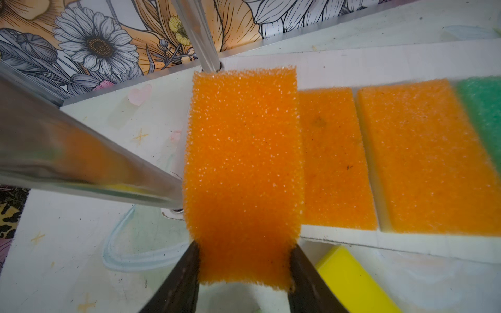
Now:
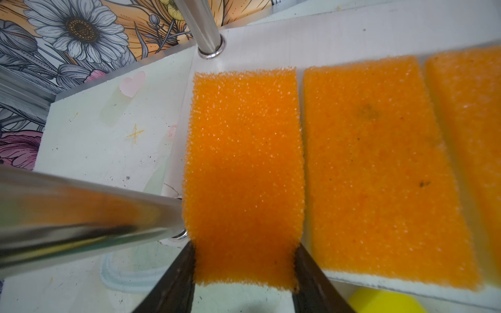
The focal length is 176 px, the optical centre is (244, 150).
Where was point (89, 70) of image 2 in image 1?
[99, 80]
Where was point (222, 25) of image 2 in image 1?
[221, 51]
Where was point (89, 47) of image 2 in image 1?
[103, 61]
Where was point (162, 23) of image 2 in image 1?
[170, 46]
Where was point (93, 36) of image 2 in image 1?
[109, 52]
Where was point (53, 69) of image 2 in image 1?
[66, 77]
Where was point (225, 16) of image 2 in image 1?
[223, 44]
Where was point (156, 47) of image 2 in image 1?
[162, 65]
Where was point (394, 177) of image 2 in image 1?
[332, 163]
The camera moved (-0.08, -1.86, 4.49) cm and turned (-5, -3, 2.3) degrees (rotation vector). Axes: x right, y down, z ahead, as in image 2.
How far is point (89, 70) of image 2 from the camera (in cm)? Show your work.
Match in image 1: (99, 80)
Lens distortion: small, but non-square pixels can throw off triangulation
Depth ≈ 35.1 cm
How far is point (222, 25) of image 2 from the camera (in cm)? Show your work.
Match in image 1: (221, 51)
Lens distortion: small, but non-square pixels can throw off triangulation
Depth ≈ 31.8 cm
